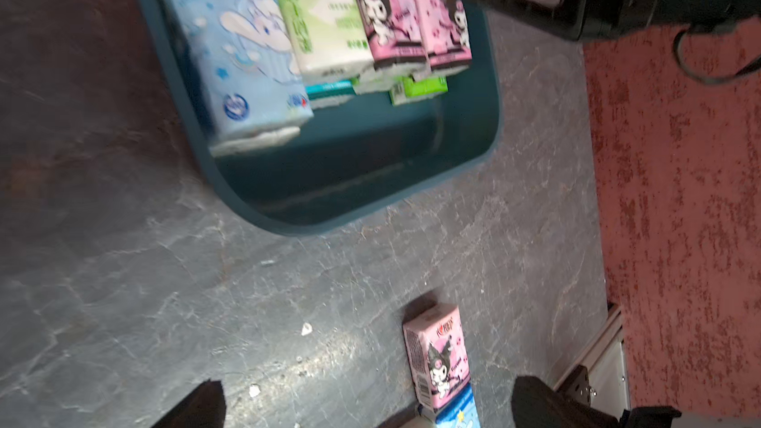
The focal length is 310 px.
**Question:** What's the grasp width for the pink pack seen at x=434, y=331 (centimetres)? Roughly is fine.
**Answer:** 5 centimetres

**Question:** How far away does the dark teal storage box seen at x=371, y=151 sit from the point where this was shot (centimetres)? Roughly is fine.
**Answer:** 26 centimetres

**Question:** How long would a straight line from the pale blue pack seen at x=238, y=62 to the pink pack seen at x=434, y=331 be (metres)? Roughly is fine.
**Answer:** 0.23 metres

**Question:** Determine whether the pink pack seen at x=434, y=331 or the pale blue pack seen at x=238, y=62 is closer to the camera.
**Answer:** The pale blue pack

